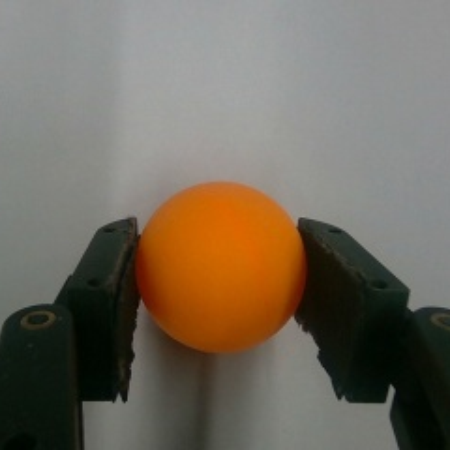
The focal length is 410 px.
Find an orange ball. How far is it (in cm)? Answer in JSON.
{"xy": [222, 257], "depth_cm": 7.5}
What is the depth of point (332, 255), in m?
0.079
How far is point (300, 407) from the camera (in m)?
0.126
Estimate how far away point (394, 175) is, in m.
0.132
